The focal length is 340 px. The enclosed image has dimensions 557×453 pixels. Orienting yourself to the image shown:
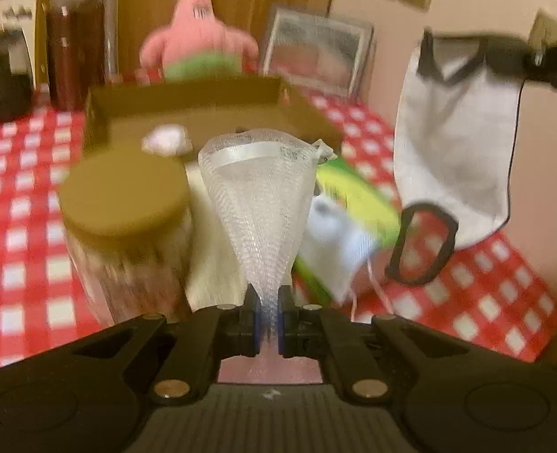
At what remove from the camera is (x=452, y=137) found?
0.687 feet

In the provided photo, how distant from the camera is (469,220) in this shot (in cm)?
21.3

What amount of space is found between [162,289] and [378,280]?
20.6cm

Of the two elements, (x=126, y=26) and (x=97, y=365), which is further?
(x=126, y=26)

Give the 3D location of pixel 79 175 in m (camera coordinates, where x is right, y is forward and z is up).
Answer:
(-0.137, 0.203, 0.034)

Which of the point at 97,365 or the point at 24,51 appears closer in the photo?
the point at 97,365

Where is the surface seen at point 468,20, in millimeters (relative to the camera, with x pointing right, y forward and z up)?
(314, 410, 330)

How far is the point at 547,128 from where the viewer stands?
1.142ft

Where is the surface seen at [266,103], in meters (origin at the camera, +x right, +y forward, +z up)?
(-0.021, 0.592, 0.226)

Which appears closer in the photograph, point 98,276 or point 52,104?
point 98,276

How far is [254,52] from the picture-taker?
0.63 meters

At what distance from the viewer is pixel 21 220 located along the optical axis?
320 millimetres

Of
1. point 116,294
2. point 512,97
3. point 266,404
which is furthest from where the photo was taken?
point 116,294

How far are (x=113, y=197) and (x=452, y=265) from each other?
38.2 centimetres

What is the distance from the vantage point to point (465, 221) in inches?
8.48

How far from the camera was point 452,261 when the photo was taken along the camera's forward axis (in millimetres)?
391

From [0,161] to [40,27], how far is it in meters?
0.70

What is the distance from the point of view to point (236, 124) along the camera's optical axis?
532mm

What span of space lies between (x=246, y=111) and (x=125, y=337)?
1.780 feet

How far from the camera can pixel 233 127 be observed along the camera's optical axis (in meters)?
0.52

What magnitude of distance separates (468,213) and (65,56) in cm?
60.1

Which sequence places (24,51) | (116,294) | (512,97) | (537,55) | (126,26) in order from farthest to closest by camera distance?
1. (126,26)
2. (24,51)
3. (116,294)
4. (512,97)
5. (537,55)

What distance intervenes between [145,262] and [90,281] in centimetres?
4.9
